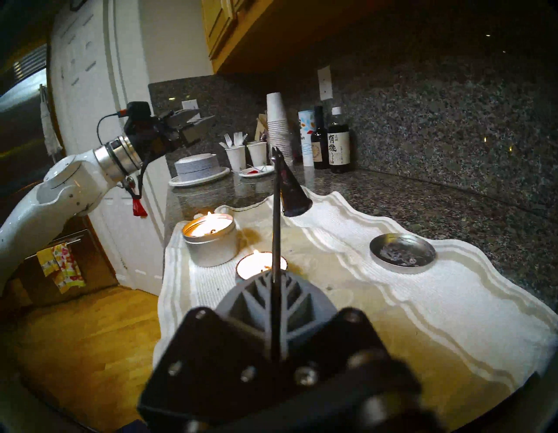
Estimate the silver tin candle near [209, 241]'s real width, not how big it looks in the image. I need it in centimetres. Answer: 7.6 cm
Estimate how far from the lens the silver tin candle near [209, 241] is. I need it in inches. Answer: 11.4 in
